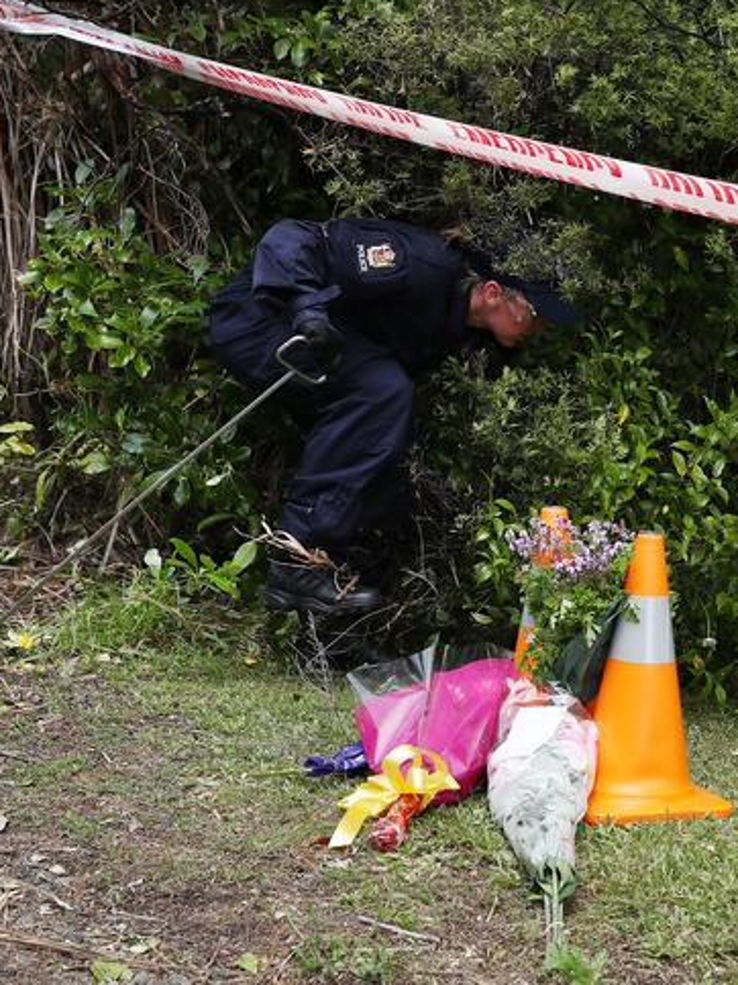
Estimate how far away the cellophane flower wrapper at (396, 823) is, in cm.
347.3
